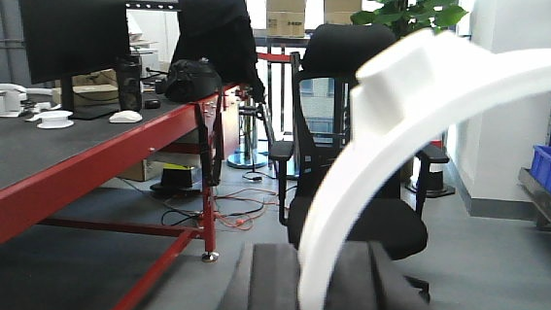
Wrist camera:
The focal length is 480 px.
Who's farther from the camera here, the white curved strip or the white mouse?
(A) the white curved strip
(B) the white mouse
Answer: B
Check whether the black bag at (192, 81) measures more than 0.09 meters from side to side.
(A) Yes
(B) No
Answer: A
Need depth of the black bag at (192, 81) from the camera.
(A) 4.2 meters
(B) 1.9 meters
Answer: B
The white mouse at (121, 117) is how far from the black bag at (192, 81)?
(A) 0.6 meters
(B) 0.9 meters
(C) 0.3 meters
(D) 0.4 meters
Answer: D
